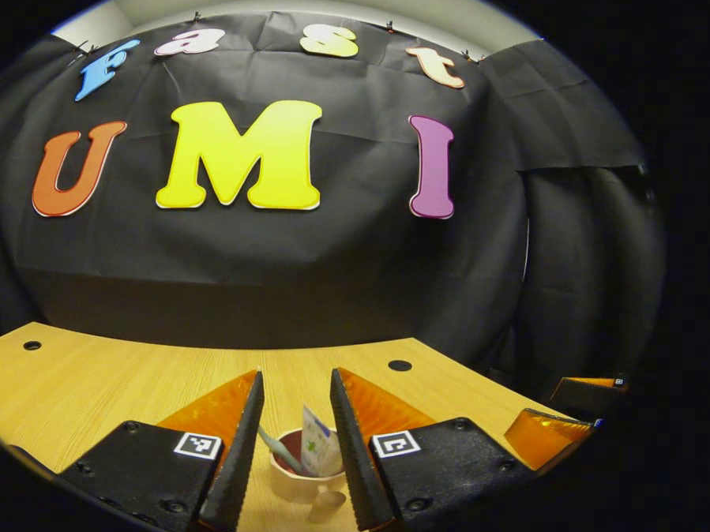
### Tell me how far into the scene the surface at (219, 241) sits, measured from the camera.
about 42.5 centimeters

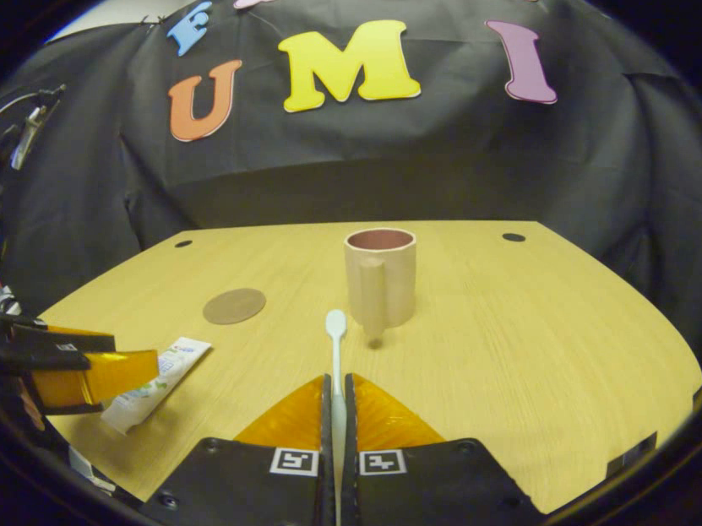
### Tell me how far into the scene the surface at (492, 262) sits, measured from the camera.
about 40.7 centimeters

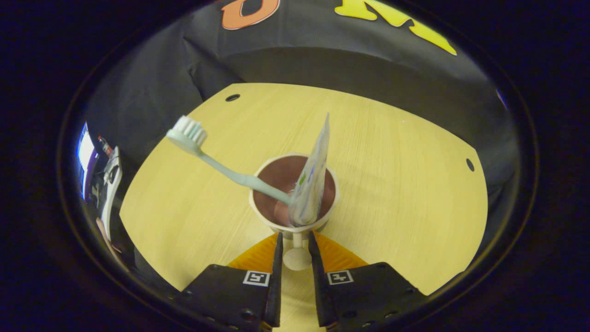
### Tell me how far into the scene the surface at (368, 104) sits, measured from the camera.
about 36.0 centimeters

